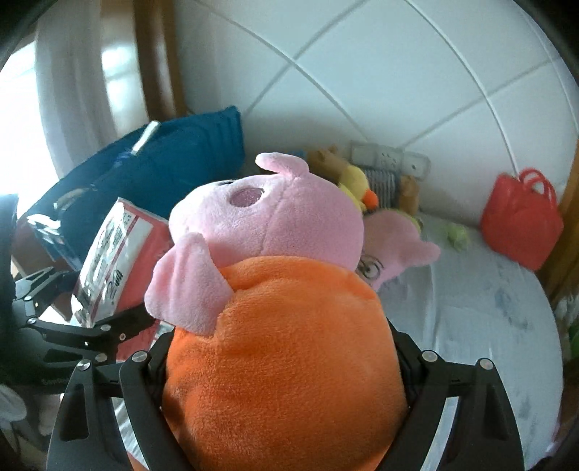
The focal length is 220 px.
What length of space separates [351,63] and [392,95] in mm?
146

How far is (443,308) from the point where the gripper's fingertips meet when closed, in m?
0.415

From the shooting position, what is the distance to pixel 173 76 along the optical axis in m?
0.559

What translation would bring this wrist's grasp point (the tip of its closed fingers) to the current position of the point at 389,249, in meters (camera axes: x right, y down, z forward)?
(0.193, -0.026, 0.251)

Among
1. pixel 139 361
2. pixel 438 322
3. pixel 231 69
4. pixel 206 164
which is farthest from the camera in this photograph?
pixel 231 69

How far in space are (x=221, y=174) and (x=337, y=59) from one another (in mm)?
471

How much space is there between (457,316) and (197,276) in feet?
1.622

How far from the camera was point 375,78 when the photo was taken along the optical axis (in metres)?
0.454

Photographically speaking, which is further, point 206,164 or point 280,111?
point 280,111

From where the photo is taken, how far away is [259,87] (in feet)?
1.950

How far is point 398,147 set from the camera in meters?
0.561

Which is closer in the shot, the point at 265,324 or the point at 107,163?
the point at 265,324

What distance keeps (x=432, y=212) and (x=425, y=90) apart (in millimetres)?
403

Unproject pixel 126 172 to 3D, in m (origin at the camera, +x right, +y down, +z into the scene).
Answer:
(-0.248, -0.112, 0.271)

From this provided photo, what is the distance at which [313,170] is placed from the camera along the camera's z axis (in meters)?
0.567

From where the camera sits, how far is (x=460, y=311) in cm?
34.9

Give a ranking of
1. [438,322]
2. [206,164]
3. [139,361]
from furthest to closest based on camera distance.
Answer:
[206,164], [438,322], [139,361]

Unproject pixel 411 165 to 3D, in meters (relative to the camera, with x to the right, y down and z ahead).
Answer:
(0.388, -0.237, 0.569)

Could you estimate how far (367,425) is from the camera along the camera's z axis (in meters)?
0.048

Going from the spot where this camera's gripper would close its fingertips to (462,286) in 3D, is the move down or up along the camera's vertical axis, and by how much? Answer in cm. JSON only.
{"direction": "down", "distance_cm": 6.4}

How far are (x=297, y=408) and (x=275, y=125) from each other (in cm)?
76.2

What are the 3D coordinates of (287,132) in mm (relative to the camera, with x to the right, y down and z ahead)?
(8, -370, 674)

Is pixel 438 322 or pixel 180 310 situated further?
pixel 438 322

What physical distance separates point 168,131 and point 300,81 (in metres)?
0.494

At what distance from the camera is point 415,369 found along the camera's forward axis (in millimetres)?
64

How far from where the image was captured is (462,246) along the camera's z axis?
47.5 cm

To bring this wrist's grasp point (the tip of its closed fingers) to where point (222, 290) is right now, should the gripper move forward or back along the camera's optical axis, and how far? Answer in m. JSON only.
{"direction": "back", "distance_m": 0.053}
